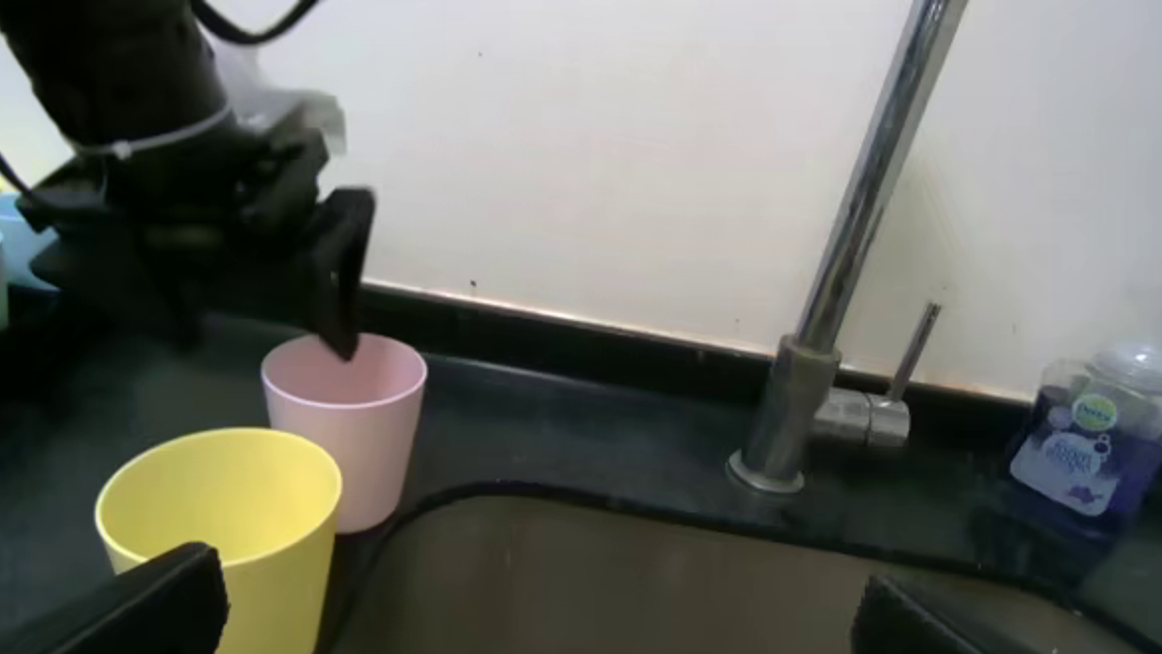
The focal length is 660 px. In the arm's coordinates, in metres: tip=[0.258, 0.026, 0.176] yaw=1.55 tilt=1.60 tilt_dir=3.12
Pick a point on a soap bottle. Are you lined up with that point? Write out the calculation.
Soap bottle: pixel (1097, 439)
Where the gripper would land if lowered vertically: below the picture
Error right in the picture ≈ 0.342 m
Error up in the picture ≈ 0.262 m
Picture right, in the arm's axes = (cos(yaw), sin(yaw)) = (cos(1.55), sin(1.55)) = (0.021, 1.000)
Picture up, in the arm's axes = (-sin(yaw), cos(yaw)) = (-1.000, 0.021)
Move = error right · picture right + error up · picture up = 0.342 · (0.021, 1.000) + 0.262 · (-1.000, 0.021) = (-0.255, 0.348) m
New position = tip + move = (0.258, 0.026) + (-0.255, 0.348) = (0.003, 0.374) m
Length of the move = √((-0.255)² + 0.348²) = 0.431 m
Lined up (within 0.02 m)? 0.431 ≥ 0.02, so no
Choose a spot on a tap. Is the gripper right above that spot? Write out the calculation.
Tap: pixel (810, 409)
Where the gripper would land if lowered vertically: below the picture
Error right in the picture ≈ 0.167 m
Error up in the picture ≈ 0.264 m
Picture right, in the arm's axes = (cos(yaw), sin(yaw)) = (cos(1.55), sin(1.55)) = (0.021, 1.000)
Picture up, in the arm's axes = (-sin(yaw), cos(yaw)) = (-1.000, 0.021)
Move = error right · picture right + error up · picture up = 0.167 · (0.021, 1.000) + 0.264 · (-1.000, 0.021) = (-0.260, 0.173) m
New position = tip + move = (0.258, 0.026) + (-0.260, 0.173) = (-0.002, 0.199) m
Length of the move = √((-0.260)² + 0.173²) = 0.312 m
Lined up (within 0.02 m)? 0.312 ≥ 0.02, so no
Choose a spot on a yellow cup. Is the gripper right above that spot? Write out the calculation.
Yellow cup: pixel (234, 489)
Where the gripper would land if lowered vertically: below the picture
Error right in the picture ≈ -0.116 m
Error up in the picture ≈ 0.139 m
Picture right, in the arm's axes = (cos(yaw), sin(yaw)) = (cos(1.55), sin(1.55)) = (0.021, 1.000)
Picture up, in the arm's axes = (-sin(yaw), cos(yaw)) = (-1.000, 0.021)
Move = error right · picture right + error up · picture up = -0.116 · (0.021, 1.000) + 0.139 · (-1.000, 0.021) = (-0.141, -0.113) m
New position = tip + move = (0.258, 0.026) + (-0.141, -0.113) = (0.117, -0.087) m
Length of the move = √((-0.141)² + (-0.113)²) = 0.181 m
Lined up (within 0.02 m)? 0.181 ≥ 0.02, so no
